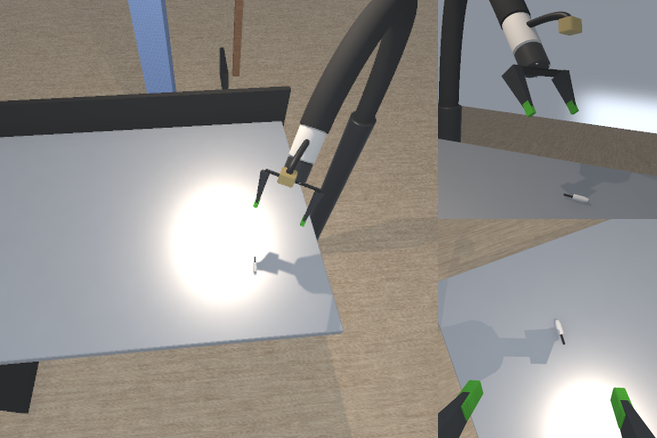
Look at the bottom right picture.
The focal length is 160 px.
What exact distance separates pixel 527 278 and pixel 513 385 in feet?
0.632

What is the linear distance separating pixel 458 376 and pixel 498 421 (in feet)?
0.312

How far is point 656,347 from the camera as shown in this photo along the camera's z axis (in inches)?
10.62

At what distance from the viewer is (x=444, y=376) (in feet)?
3.843

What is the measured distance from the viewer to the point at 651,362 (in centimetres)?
26.4

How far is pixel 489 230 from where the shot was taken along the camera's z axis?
4.798ft

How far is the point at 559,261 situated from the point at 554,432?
302mm

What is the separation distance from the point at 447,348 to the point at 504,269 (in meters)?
0.172

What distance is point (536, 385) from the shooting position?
0.258 m

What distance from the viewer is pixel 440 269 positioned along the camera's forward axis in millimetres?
1371

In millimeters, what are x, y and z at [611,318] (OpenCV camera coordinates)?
(120, -19, 284)

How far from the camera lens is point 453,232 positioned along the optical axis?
1.457 m

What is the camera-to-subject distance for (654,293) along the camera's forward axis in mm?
294

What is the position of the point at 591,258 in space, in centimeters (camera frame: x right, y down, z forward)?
(8.9, -14.3, 31.4)

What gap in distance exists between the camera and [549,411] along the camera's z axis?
0.249 m

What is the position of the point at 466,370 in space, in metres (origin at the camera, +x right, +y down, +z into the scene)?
(-0.130, 0.068, 0.266)

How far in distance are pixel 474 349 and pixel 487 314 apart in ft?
0.205
